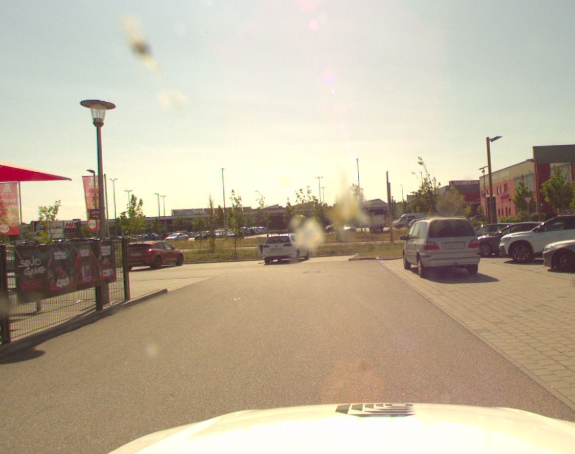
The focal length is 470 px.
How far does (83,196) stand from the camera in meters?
37.5

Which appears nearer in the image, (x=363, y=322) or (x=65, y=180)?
(x=363, y=322)

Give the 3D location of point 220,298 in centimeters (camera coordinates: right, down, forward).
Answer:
(-136, 156, 1095)

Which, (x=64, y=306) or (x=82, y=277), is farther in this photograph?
(x=64, y=306)

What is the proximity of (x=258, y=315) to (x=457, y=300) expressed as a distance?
3941 millimetres

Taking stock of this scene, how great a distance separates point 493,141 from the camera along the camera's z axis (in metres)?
24.4

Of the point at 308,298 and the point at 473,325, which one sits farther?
the point at 308,298

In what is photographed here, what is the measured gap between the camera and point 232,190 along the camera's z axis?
1365 inches

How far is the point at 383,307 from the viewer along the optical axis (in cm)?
876

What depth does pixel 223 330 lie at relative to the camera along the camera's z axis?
7.43 metres

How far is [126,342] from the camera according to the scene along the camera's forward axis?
704 centimetres

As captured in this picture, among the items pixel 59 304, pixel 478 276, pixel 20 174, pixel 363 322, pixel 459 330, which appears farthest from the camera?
pixel 478 276

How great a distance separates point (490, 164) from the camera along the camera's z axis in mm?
24471

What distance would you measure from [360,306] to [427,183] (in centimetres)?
2414

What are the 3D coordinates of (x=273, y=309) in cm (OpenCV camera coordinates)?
(-18, 152, 905)

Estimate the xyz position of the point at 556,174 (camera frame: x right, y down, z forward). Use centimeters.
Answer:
(3627, -698, 5864)

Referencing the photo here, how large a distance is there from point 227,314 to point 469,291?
533 centimetres

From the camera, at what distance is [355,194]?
61.8 meters

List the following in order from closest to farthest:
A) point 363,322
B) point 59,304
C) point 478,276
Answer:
point 363,322 < point 59,304 < point 478,276

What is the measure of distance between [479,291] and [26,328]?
8.32m

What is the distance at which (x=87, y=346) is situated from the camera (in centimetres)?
695

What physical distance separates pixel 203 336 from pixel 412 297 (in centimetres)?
463

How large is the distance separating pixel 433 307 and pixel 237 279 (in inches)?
331
